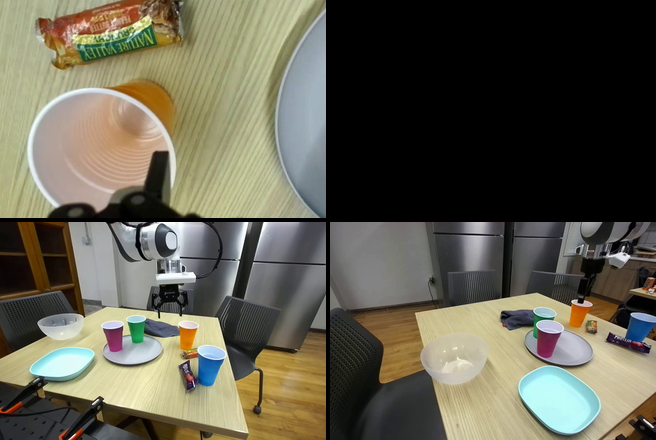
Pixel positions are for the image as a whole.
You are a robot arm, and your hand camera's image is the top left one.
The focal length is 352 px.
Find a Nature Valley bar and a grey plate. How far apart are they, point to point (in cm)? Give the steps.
Nature Valley bar: at (111, 29), depth ~ 28.6 cm
Grey plate: at (319, 98), depth ~ 31.0 cm
Gap across the image ~ 18.6 cm
Depth gap = 31.0 - 28.6 = 2.4 cm
Straight-line distance = sqrt(gap across the image**2 + depth gap**2) = sqrt(18.6**2 + 2.4**2) = 18.8 cm
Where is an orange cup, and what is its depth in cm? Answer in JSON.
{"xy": [99, 141], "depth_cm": 29.7}
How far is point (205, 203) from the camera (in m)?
0.35
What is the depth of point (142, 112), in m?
0.33
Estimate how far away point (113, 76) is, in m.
0.32
